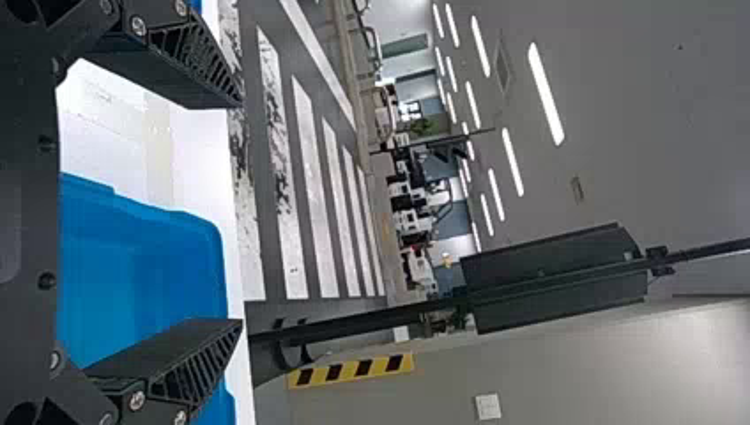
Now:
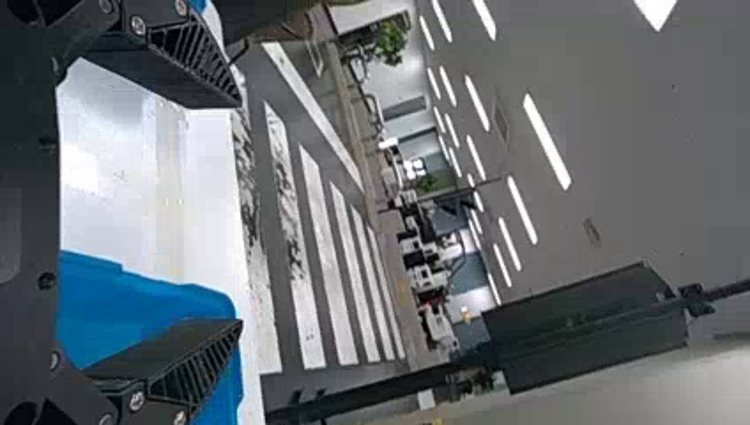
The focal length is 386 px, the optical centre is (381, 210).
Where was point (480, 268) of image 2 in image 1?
[465, 216]
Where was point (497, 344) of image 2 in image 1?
[472, 289]
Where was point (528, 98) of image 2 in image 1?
[533, 47]
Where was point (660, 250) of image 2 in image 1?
[638, 212]
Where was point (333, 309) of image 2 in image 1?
[318, 245]
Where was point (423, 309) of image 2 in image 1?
[406, 251]
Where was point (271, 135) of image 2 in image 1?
[263, 63]
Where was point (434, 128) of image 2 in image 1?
[433, 70]
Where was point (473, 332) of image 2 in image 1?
[451, 276]
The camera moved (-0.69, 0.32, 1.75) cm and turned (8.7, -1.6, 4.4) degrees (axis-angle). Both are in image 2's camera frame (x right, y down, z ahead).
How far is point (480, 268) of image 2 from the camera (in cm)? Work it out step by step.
Same point in image 1: (465, 216)
Lens distortion: small
Corrected for the turn = (465, 216) rotated by (-8.7, 1.6, -4.4) degrees = (480, 268)
Shift in x = 480 − 480 = 0 px, too small to triangulate
Depth ≈ 1073.0 cm
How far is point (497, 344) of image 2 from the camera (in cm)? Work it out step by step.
Same point in image 1: (472, 289)
Lens distortion: small
Corrected for the turn = (472, 289) rotated by (-8.7, 1.6, -4.4) degrees = (496, 345)
Shift in x = 496 − 497 = -1 px, too small to triangulate
Depth ≈ 151.6 cm
